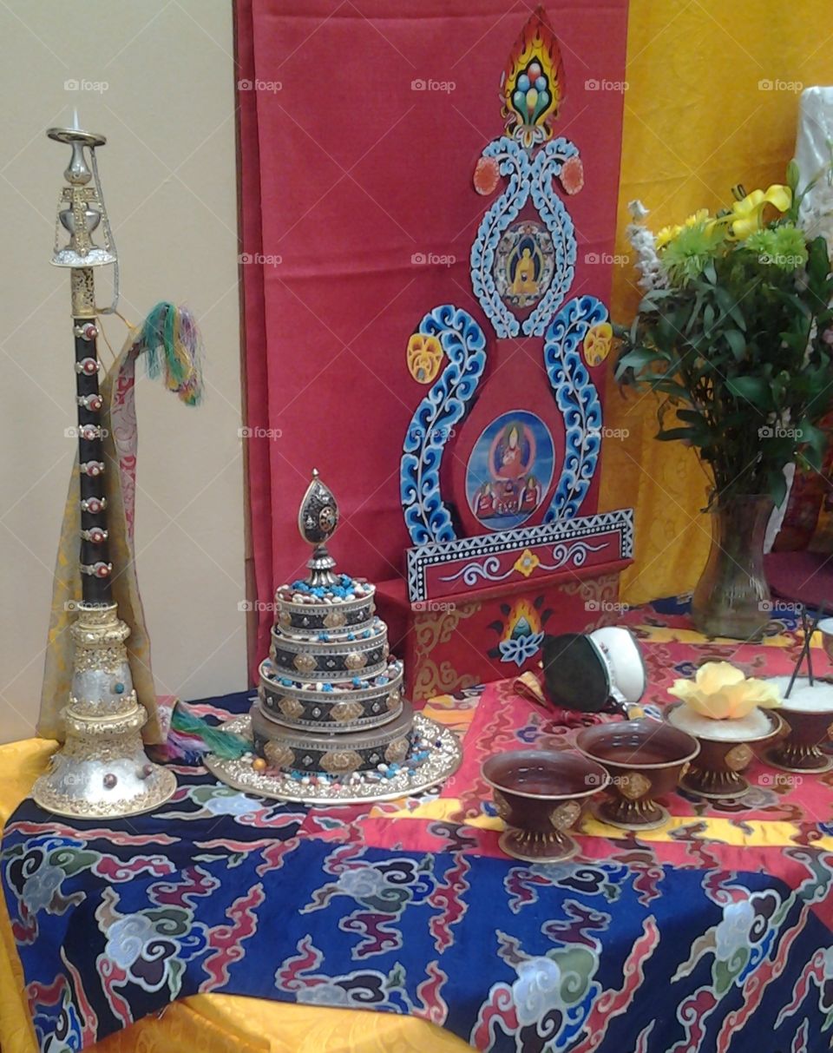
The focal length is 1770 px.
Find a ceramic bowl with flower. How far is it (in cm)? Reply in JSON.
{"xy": [724, 725], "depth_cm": 148.3}
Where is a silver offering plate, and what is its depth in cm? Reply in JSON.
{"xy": [344, 791], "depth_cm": 146.1}
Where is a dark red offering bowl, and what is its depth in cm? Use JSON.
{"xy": [541, 799], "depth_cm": 133.4}
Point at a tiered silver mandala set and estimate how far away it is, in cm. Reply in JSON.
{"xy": [333, 693], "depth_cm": 146.8}
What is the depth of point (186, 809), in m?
1.441
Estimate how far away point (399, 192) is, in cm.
165.4
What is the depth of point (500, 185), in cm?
170.7
